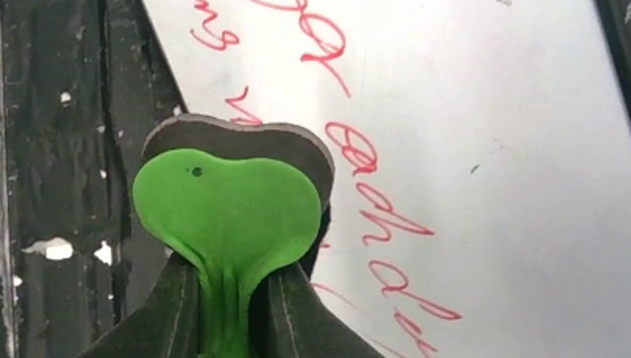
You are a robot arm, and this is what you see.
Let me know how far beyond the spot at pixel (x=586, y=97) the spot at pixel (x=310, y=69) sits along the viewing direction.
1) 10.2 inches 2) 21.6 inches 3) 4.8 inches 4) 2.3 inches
4
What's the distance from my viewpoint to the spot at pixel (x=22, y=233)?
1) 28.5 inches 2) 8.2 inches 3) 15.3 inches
3
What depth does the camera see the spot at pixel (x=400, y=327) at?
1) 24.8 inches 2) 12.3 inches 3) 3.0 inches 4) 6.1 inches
2
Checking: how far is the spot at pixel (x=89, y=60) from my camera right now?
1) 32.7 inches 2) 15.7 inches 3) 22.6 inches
2
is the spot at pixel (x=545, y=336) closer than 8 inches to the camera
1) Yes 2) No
2
